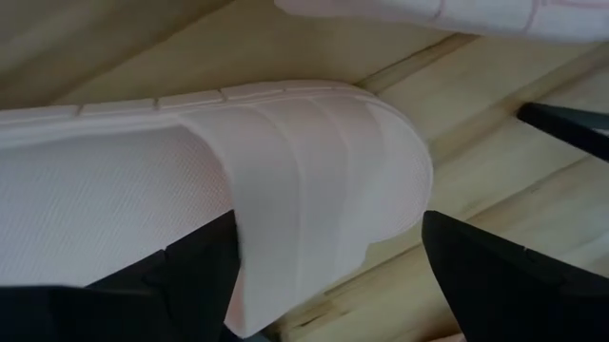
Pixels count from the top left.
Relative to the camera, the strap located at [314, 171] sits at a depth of 0.11 m.
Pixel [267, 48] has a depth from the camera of 0.13 m.
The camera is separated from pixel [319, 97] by 0.13 m.
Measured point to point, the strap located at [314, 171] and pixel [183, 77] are 0.07 m apart.
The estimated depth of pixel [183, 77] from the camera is 0.13 m.
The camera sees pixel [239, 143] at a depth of 0.10 m.
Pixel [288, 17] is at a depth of 0.13 m.
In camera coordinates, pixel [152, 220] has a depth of 0.16 m.
